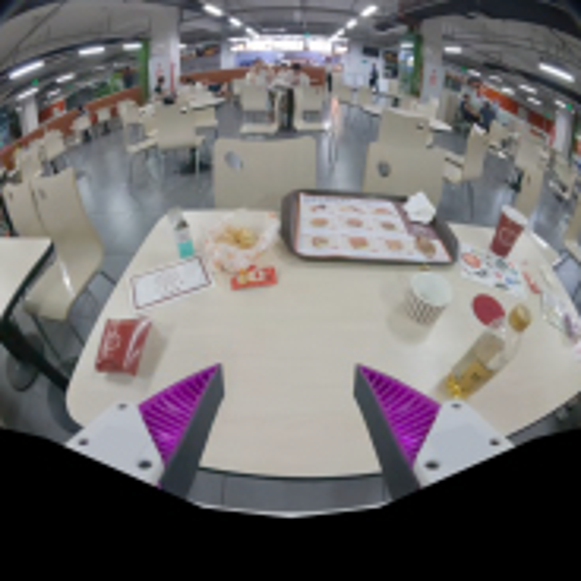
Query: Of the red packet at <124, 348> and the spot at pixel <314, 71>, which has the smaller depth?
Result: The red packet at <124, 348>.
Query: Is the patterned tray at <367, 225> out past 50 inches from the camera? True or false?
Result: False.
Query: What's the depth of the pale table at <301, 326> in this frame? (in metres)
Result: 0.435 metres.
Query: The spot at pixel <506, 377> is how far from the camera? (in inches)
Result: 13.6 inches.
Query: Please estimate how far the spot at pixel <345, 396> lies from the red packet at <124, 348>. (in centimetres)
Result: 31.9 centimetres.
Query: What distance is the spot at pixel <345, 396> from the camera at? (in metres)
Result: 0.354 metres.
